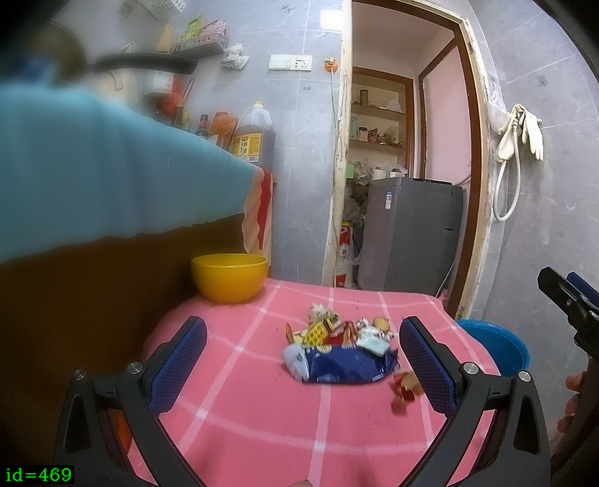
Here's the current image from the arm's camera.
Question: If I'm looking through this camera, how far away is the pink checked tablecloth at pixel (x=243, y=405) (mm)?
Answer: 171 millimetres

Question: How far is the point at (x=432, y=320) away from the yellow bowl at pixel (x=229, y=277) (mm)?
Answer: 338 millimetres

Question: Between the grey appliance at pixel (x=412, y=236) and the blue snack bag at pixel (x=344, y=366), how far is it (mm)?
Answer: 1137 millimetres

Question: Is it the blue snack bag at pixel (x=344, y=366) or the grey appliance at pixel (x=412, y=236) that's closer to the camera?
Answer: the blue snack bag

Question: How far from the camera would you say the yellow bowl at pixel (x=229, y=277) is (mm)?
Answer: 322 millimetres

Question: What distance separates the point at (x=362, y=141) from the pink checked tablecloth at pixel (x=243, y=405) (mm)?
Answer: 2150 millimetres

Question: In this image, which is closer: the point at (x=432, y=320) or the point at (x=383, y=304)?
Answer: the point at (x=432, y=320)

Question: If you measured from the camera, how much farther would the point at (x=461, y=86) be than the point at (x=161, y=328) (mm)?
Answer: 702 millimetres

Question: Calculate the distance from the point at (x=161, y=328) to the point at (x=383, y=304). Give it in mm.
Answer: 383 millimetres

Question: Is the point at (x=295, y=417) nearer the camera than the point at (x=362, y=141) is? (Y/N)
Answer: Y

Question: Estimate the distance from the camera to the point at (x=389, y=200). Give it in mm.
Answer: 1206 millimetres

